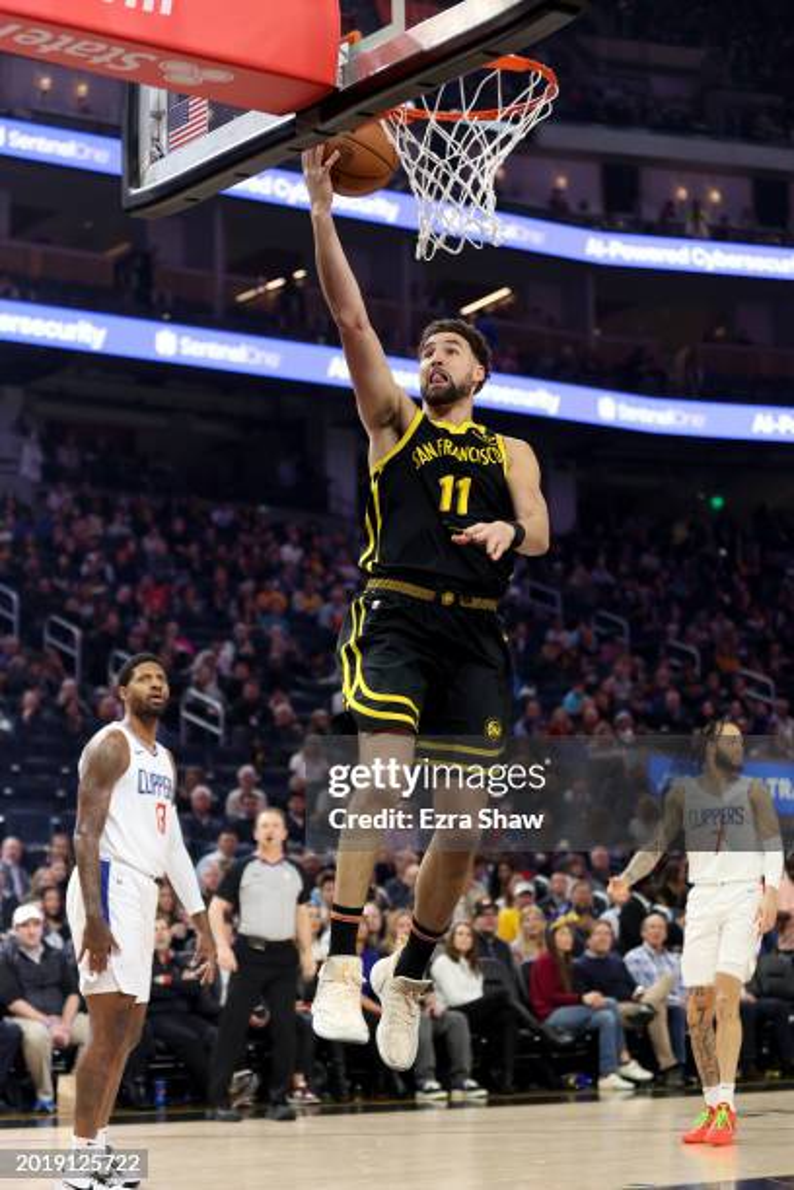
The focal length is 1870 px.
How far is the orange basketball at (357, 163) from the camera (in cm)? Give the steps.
Opposite edges: (330, 174), (395, 146)
Actual span: about 25.3 cm
Apparent span = sqrt((395 - 330)^2 + (174 - 146)^2) = 71 px
Depth = focal length * actual span / apparent span = 1870 * 25.3 / 71 = 666.4 cm
